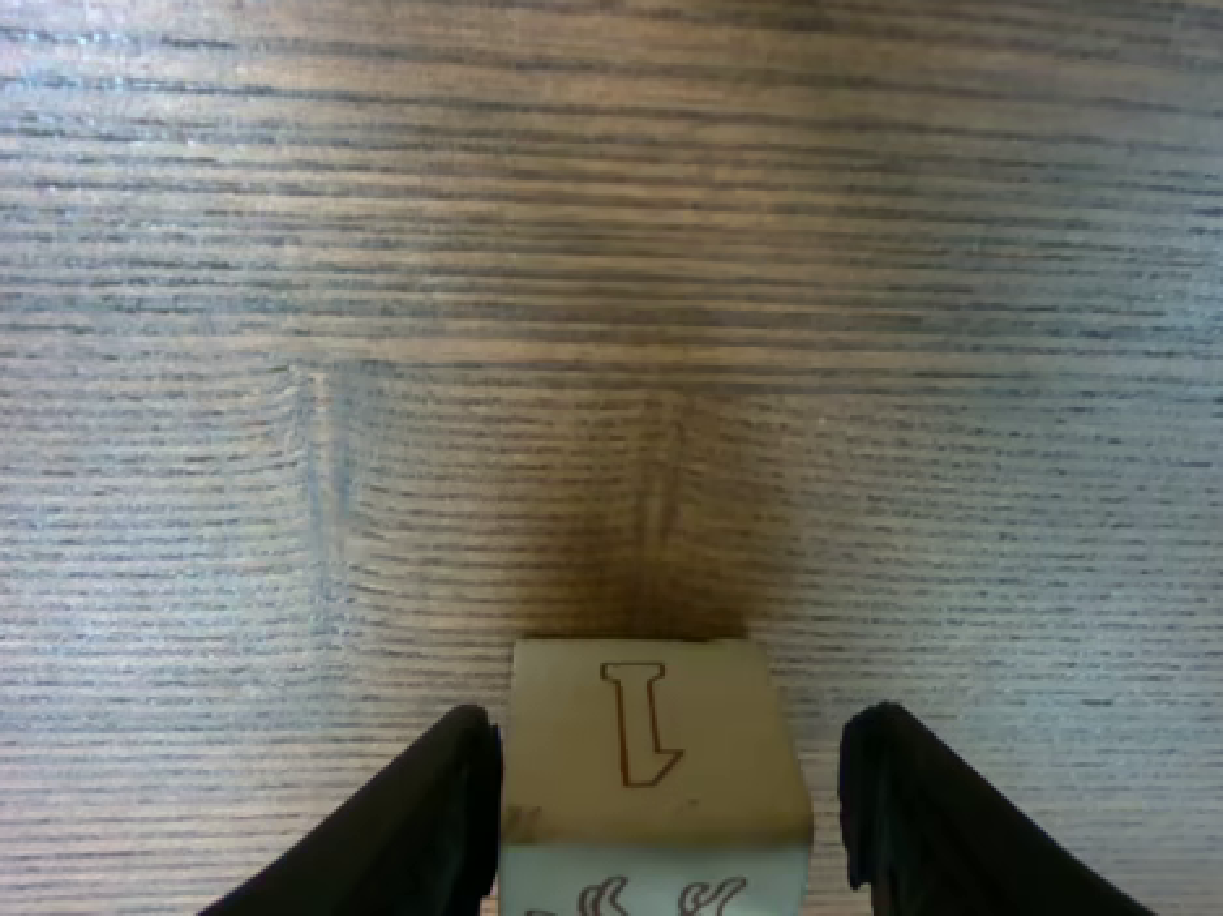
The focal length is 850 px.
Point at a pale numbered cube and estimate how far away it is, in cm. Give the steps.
Position in the image: (658, 799)
Opposite edges: (507, 777), (801, 777)
Size in pixels = 801 - 507 = 294 px
True size ≈ 3.0 cm
Distance from the camera = focal length × true size / size in pixels = 850 × 3.0 / 294 = 8.7 cm
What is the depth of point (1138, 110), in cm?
8.8
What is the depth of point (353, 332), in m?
0.09
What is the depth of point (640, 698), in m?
0.10
